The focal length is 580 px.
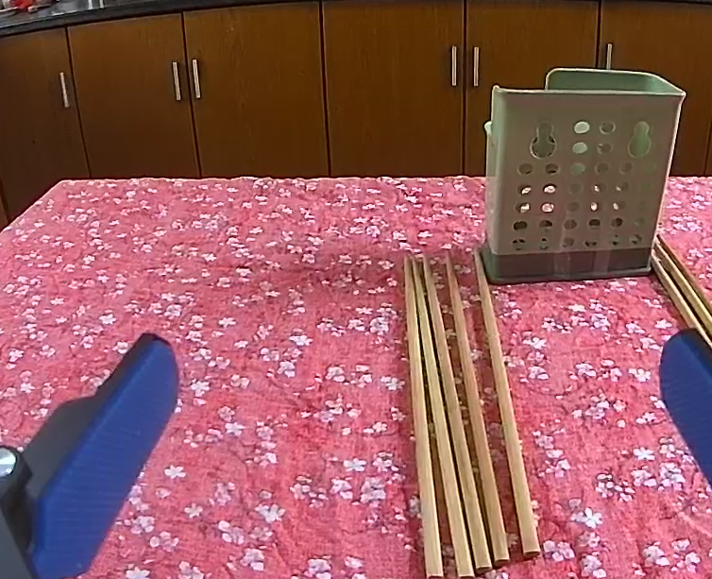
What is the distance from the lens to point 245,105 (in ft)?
5.139

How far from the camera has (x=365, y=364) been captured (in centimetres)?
36.0

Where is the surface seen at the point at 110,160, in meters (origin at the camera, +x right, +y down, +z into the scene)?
(-0.778, -0.372, 1.674)

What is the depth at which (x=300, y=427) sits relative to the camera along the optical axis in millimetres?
316

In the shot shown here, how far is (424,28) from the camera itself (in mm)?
1431

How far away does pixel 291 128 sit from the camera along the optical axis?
1601 mm

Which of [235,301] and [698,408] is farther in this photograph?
[235,301]

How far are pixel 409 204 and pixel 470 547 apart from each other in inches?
14.21

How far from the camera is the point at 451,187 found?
0.570 meters

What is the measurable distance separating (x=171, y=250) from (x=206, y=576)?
31.3cm

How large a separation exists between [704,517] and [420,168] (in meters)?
1.501

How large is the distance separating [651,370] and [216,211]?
40.7cm

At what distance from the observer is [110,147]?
65.04 inches

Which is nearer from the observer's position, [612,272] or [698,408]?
[698,408]

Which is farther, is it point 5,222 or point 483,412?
point 5,222

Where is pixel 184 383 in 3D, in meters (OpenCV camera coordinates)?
(-0.106, 0.060, 0.349)

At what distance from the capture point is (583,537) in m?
0.239

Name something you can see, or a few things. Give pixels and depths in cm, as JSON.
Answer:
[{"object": "table", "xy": [199, 280], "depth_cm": 45.0}, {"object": "pale green holder", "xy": [582, 177], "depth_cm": 37.4}]
